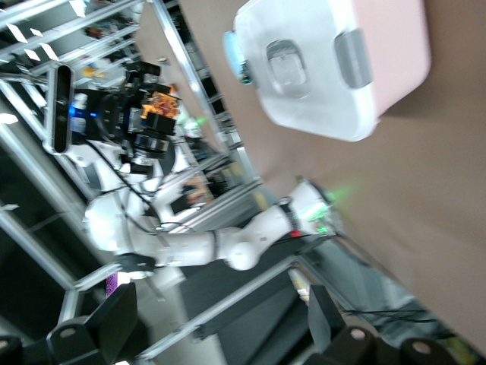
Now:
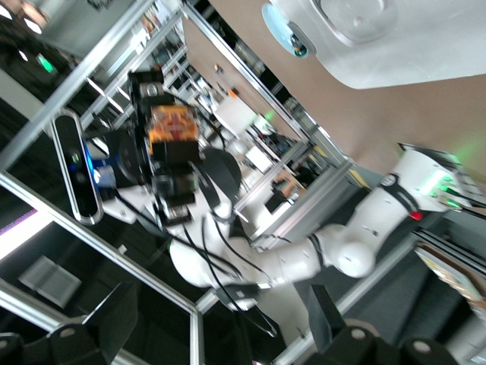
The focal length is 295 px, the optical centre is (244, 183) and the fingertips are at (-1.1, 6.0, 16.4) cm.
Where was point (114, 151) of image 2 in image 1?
[91, 107]
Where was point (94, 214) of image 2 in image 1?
[62, 151]
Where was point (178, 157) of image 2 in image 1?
[161, 127]
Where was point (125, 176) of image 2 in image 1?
[100, 128]
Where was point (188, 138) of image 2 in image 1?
[170, 117]
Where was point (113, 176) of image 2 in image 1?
[84, 126]
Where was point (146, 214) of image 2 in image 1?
[110, 161]
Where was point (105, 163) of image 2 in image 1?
[81, 113]
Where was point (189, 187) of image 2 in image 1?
[161, 148]
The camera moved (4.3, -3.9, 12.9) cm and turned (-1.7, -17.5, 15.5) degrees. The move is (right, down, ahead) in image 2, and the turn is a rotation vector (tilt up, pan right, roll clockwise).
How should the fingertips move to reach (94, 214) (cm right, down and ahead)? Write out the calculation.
Same point in image 1: (62, 151)
Lens distortion: small
Without the rotation = (62, 151) rotated by (1.7, 17.5, -15.5) degrees = (166, 179)
Parallax in x = 166 − 94 = 72 px
Pixels from centre = 166 − 244 = -78 px
Depth = (focal length × move right − pixels from centre × move ahead) / parallax = (295 × 4.3 − (-78) × 12.9) / 72 = (1268.5 − (-1006.2)) / 72 = 2274.7 / 72 = 31.6 cm
Right of the camera ≈ -16.2 cm
Down from the camera ≈ 3.3 cm
From the fingertips = (right, down, depth) − fingertips = (-16.2, 3.3, 31.6) − (-1.1, 6.0, 16.4) = (-15.1, -2.7, 15.2) cm
Between the fingers? no
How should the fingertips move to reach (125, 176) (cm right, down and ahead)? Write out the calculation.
Same point in image 1: (100, 128)
Lens distortion: small
Without the rotation = (100, 128) rotated by (1.7, 17.5, -15.5) degrees = (189, 150)
Parallax in x = 189 − 125 = 64 px
Pixels from centre = 189 − 244 = -55 px
Depth = (focal length × move right − pixels from centre × move ahead) / parallax = (295 × 4.3 − (-55) × 12.9) / 64 = (1268.5 − (-709.5)) / 64 = 1978 / 64 = 30.9 cm
Right of the camera ≈ -12.6 cm
Down from the camera ≈ -0.8 cm
From the fingertips = (right, down, depth) − fingertips = (-12.6, -0.8, 30.9) − (-1.1, 6.0, 16.4) = (-11.5, -6.8, 14.5) cm
Between the fingers? no
